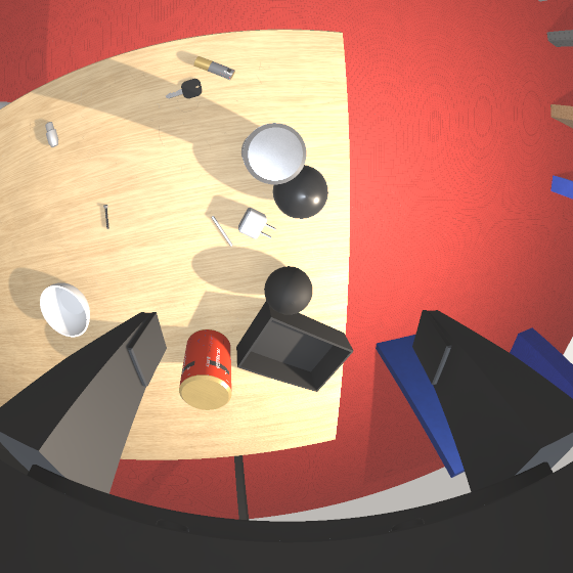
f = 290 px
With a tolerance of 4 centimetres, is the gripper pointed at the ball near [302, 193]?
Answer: yes
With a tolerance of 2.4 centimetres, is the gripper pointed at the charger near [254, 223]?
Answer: no
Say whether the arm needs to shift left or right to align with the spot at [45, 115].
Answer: left
